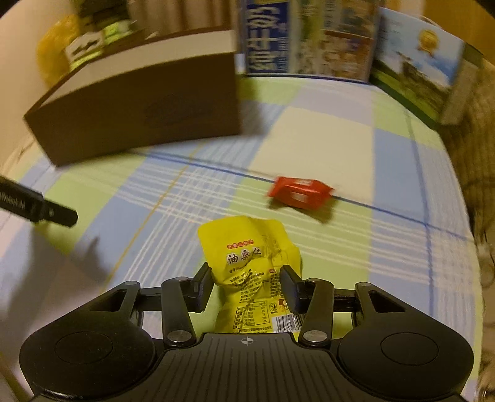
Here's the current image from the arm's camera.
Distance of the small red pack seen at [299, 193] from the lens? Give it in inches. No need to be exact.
8 inches
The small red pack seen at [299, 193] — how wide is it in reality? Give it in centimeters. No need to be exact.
3 centimeters
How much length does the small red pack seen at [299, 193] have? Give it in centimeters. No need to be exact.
6 centimeters
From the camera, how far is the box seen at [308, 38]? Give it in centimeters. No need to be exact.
34 centimeters
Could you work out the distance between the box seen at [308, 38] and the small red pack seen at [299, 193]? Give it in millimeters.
358 millimeters
